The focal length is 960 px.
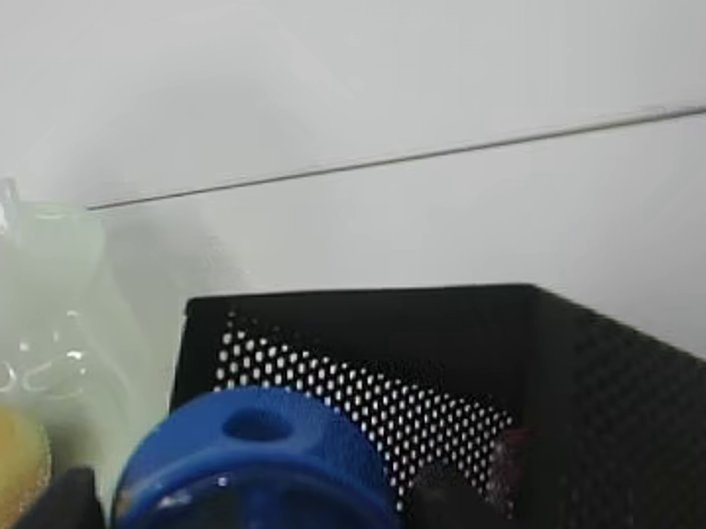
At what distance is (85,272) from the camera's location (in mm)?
348

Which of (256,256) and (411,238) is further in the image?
(256,256)

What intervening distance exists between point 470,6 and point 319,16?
2.63 inches

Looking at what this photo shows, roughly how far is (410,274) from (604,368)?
148mm

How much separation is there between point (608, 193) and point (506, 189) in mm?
30

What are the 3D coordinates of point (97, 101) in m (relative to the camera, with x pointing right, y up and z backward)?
(-0.117, 0.075, -0.434)

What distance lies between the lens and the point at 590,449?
0.129 meters

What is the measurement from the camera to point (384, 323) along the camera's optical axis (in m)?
0.153

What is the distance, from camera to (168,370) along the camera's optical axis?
0.338m

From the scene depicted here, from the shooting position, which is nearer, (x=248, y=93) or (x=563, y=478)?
(x=563, y=478)

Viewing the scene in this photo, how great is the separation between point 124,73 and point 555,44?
0.726ft

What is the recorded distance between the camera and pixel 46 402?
0.385 m

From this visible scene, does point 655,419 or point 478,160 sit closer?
point 655,419

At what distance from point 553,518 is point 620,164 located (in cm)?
14.0

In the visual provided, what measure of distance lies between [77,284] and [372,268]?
132mm

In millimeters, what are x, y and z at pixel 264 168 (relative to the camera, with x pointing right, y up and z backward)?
(-31, 34, -337)

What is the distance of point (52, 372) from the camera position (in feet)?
1.270

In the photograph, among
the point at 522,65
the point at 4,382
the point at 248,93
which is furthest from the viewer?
the point at 4,382

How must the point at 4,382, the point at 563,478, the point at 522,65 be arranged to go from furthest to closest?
1. the point at 4,382
2. the point at 522,65
3. the point at 563,478

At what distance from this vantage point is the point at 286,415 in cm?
11.2

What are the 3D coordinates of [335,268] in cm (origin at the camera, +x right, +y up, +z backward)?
(-0.6, -0.1, -30.0)

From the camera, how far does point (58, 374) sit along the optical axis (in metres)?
0.385

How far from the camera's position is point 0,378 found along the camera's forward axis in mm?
403
